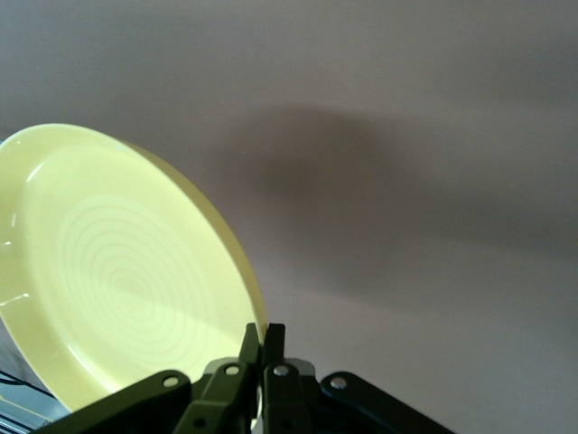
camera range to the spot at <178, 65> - 30.0 cm.
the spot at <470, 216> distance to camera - 28.8 cm.
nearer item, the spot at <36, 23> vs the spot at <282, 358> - The spot at <282, 358>.
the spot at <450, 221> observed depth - 29.6 cm.
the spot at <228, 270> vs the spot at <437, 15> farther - The spot at <437, 15>.
